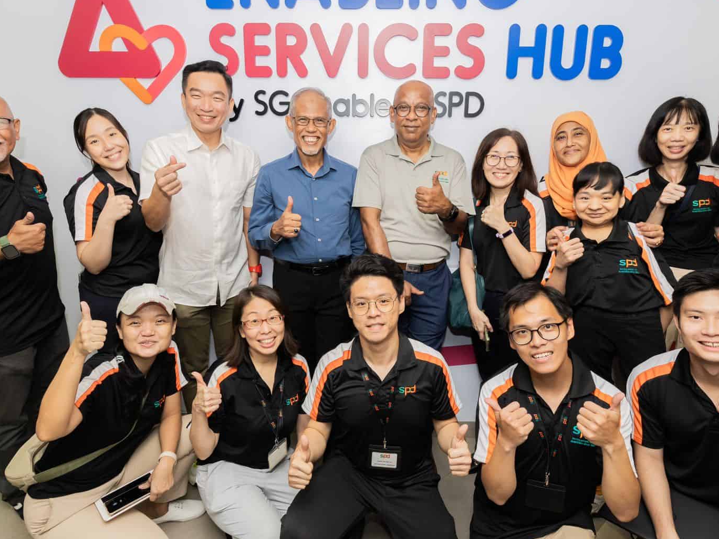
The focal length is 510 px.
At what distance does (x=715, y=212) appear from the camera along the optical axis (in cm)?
245

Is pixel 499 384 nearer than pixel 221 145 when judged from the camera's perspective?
Yes

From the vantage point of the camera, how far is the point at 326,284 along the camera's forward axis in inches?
105

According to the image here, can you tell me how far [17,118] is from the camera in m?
2.96

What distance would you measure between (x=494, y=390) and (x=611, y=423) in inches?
17.0

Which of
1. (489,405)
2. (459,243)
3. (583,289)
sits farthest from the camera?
(459,243)

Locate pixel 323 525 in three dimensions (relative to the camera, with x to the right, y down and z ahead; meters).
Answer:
(-0.14, 1.03, 2.06)

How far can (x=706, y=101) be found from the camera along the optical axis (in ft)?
9.29

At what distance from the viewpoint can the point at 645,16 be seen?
9.02 ft

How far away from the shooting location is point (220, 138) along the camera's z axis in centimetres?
270

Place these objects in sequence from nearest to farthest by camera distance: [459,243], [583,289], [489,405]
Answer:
[489,405] < [583,289] < [459,243]

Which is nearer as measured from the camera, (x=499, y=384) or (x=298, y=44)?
(x=499, y=384)

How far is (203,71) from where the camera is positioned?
2514 mm

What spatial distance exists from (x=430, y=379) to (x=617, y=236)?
3.44 ft

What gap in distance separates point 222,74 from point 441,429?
6.51 ft

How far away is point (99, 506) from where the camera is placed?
2.11 metres

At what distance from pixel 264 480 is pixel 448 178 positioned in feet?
5.69

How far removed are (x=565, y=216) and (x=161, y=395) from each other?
84.3 inches

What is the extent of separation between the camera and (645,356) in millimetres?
2277

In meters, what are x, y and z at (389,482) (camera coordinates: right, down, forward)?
(0.13, 0.91, 2.19)

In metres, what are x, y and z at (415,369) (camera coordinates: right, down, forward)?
(0.23, 0.41, 2.09)

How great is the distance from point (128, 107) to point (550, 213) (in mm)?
2493

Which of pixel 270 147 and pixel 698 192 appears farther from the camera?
pixel 270 147
